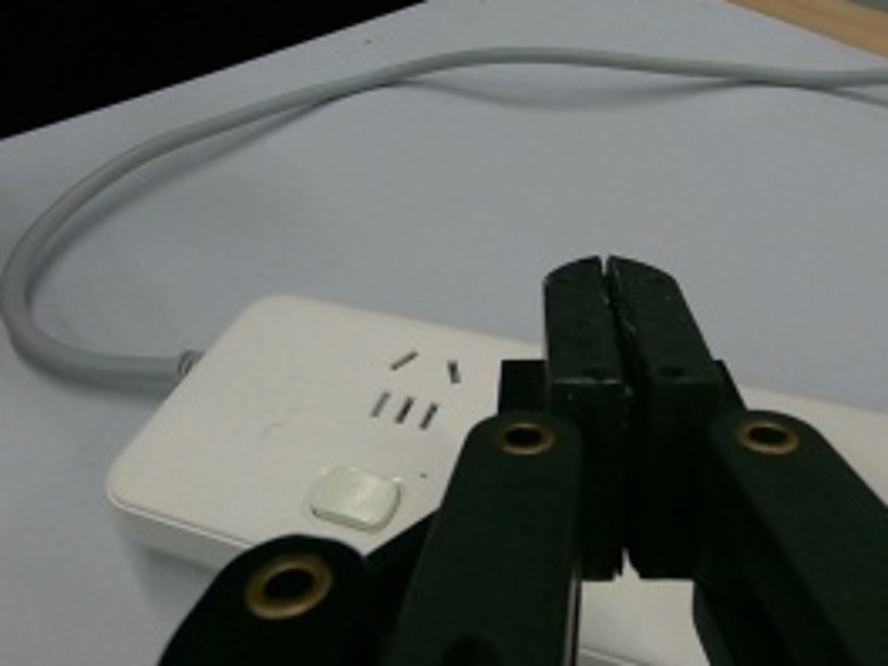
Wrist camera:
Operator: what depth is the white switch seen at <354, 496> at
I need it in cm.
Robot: Around 15.4 cm
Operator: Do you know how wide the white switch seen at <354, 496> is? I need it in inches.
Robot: Around 0.5 in
